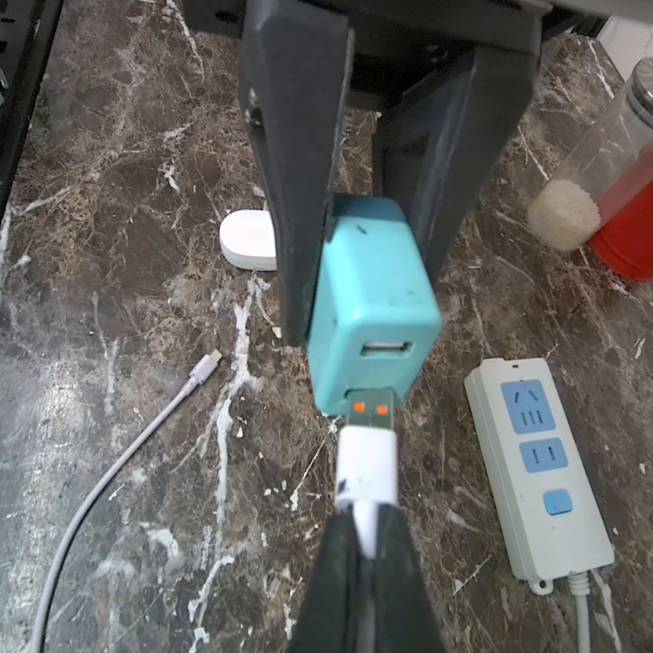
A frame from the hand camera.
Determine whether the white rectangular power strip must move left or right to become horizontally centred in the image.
Left

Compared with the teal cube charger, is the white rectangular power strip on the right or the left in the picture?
Right

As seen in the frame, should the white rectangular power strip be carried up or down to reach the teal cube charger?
Up

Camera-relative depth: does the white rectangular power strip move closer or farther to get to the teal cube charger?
Closer

